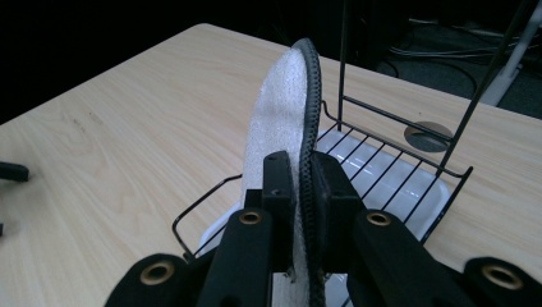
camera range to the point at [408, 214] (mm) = 220
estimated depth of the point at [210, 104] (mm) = 404
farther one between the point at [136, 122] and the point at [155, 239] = point at [136, 122]
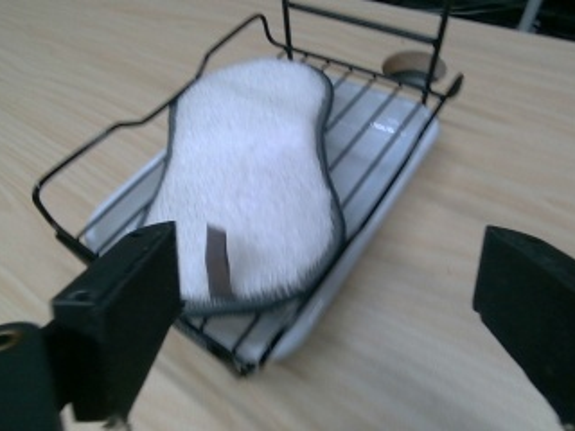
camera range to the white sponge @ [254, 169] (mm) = 181
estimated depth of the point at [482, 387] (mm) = 170
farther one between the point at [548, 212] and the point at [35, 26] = point at [35, 26]
